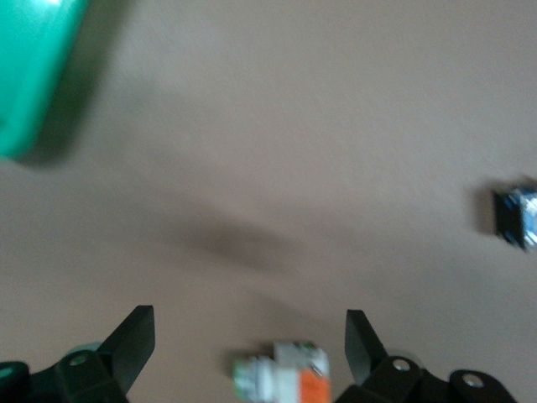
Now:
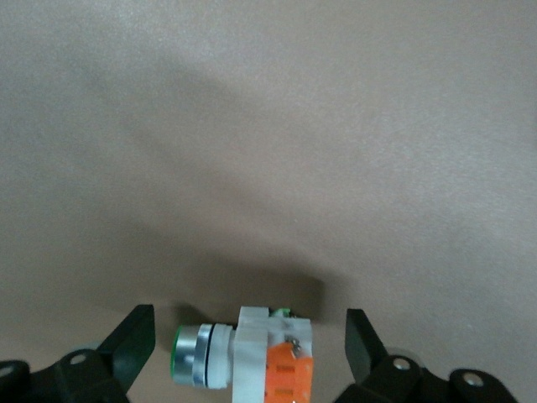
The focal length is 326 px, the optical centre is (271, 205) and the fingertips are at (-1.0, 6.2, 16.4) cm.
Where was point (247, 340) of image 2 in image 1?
[282, 366]
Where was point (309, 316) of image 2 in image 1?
[321, 344]
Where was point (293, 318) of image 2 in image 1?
[311, 349]
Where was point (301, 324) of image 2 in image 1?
[318, 352]
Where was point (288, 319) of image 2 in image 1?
[308, 350]
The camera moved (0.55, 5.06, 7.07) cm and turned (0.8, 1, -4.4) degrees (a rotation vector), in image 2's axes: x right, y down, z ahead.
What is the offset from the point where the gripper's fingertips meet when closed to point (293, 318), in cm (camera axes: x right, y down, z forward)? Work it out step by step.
In image 1: (311, 349)
Lens distortion: small
Without the rotation = (311, 349) rotated by (-0.8, -1, 4.4) degrees = (294, 357)
Disparity in y = 357 - 318 = 39 px
Pixels from centre = 357 - 205 = 152 px
Depth = (focal length * move down - pixels from centre * move ahead) / disparity = (326 * 5.06 - 152 * 7.07) / 39 = (1649.56 - 1074.64) / 39 = 574.92 / 39 = 14.7 cm
Right of the camera = (x - centre x) * depth / focal length = (293 - 271) * 14.7 / 326 = 1.0 cm
Down from the camera = (y - centre y) * depth / focal length = (318 - 205) * 14.7 / 326 = 5.1 cm
From the fingertips = (right, down, depth) - fingertips = (1.0, 5.1, 14.7) - (-1.0, 6.2, 16.4) = (2.0, -1.1, -1.7) cm
If I closed now, would that point be between the fingertips? maybe
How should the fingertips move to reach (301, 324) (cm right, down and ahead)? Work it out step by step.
In image 1: (318, 352)
Lens distortion: small
Without the rotation = (318, 352) rotated by (-0.8, -1, 4.4) degrees = (301, 360)
Disparity in y = 360 - 324 = 36 px
Pixels from centre = 360 - 205 = 155 px
Depth = (focal length * move down - pixels from centre * move ahead) / disparity = (326 * 5.06 - 155 * 7.07) / 36 = (1649.56 - 1095.85) / 36 = 553.71 / 36 = 15.4 cm
Right of the camera = (x - centre x) * depth / focal length = (301 - 271) * 15.4 / 326 = 1.4 cm
Down from the camera = (y - centre y) * depth / focal length = (324 - 205) * 15.4 / 326 = 5.6 cm
From the fingertips = (right, down, depth) - fingertips = (1.4, 5.6, 15.4) - (-1.0, 6.2, 16.4) = (2.4, -0.6, -1.0) cm
If I closed now, would that point be between the fingertips? maybe
